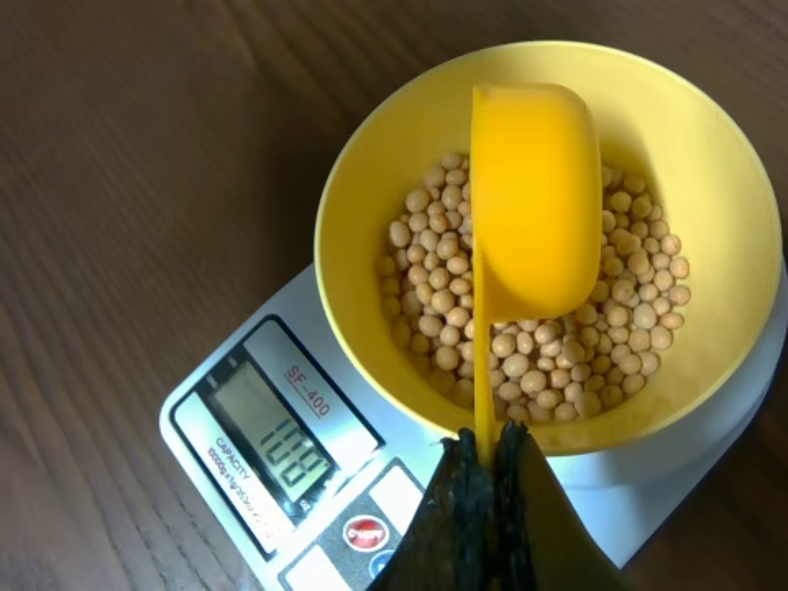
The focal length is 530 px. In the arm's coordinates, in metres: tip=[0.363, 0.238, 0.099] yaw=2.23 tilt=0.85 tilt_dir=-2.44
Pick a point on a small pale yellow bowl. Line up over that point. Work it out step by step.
Small pale yellow bowl: pixel (672, 138)
Spot straight below the gripper: (489, 508)
Gap right in the image ≈ 0.056 m
Gap up in the image ≈ 0.098 m
Image right, in the arm's axes = (cos(yaw), sin(yaw)) = (cos(2.23), sin(2.23)) = (-0.612, 0.790)
Image up, in the arm's axes = (-sin(yaw), cos(yaw)) = (-0.790, -0.612)
Move = gap right · image right + gap up · image up = 0.056 · (-0.612, 0.790) + 0.098 · (-0.790, -0.612) = (-0.112, -0.016) m
New position = tip + move = (0.363, 0.238) + (-0.112, -0.016) = (0.251, 0.222) m
Distance to move = √((-0.112)² + (-0.016)²) = 0.113 m
Lined up before moving (within 0.02 m)? 0.113 ≥ 0.02, so no
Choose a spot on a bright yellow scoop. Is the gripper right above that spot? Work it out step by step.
Bright yellow scoop: pixel (534, 137)
Spot straight below the gripper: (489, 508)
Gap right in the image ≈ 0.013 m
Gap up in the image ≈ 0.074 m
Image right, in the arm's axes = (cos(yaw), sin(yaw)) = (cos(2.23), sin(2.23)) = (-0.612, 0.790)
Image up, in the arm's axes = (-sin(yaw), cos(yaw)) = (-0.790, -0.612)
Move = gap right · image right + gap up · image up = 0.013 · (-0.612, 0.790) + 0.074 · (-0.790, -0.612) = (-0.066, -0.035) m
New position = tip + move = (0.363, 0.238) + (-0.066, -0.035) = (0.297, 0.203) m
Distance to move = √((-0.066)² + (-0.035)²) = 0.075 m
Lined up (within 0.02 m)? 0.075 ≥ 0.02, so no
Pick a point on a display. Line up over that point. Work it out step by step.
Display: pixel (296, 465)
Spot straight below the gripper: (489, 508)
Gap right in the image ≈ -0.067 m
Gap up in the image ≈ 0.013 m
Image right, in the arm's axes = (cos(yaw), sin(yaw)) = (cos(2.23), sin(2.23)) = (-0.612, 0.790)
Image up, in the arm's axes = (-sin(yaw), cos(yaw)) = (-0.790, -0.612)
Move = gap right · image right + gap up · image up = -0.067 · (-0.612, 0.790) + 0.013 · (-0.790, -0.612) = (0.031, -0.061) m
New position = tip + move = (0.363, 0.238) + (0.031, -0.061) = (0.394, 0.177) m
Distance to move = √(0.031² + (-0.061)²) = 0.068 m
Lined up before moving (within 0.02 m)? 0.068 ≥ 0.02, so no
